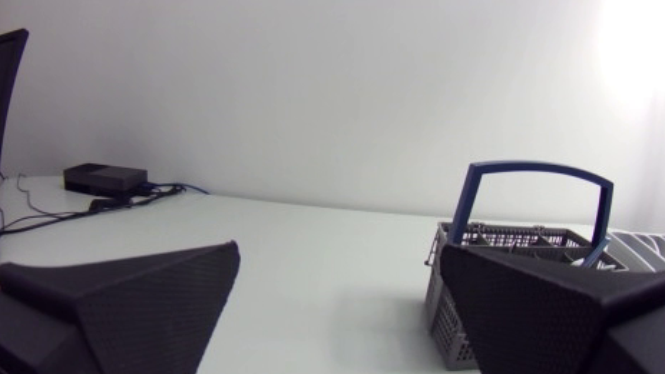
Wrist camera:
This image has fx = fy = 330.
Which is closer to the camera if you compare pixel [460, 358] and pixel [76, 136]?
pixel [460, 358]

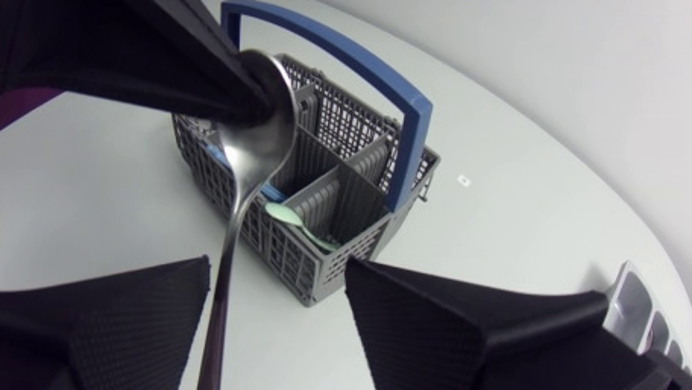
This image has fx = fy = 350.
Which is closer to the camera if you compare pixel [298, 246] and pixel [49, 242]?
pixel [298, 246]

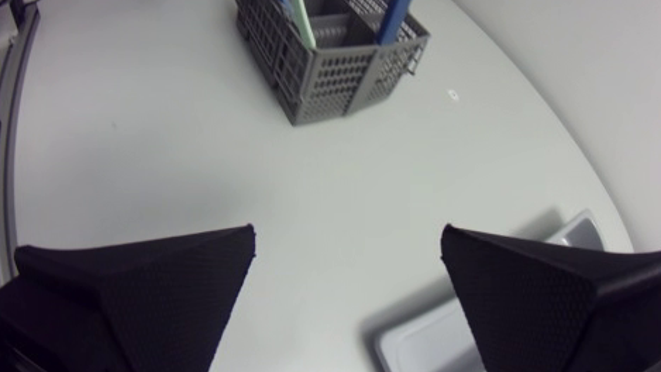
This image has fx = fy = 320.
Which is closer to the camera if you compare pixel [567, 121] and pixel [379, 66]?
pixel [379, 66]

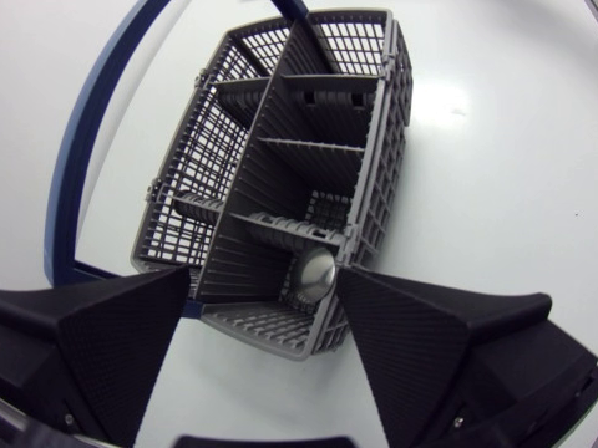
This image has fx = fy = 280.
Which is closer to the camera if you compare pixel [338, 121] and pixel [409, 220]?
pixel [338, 121]

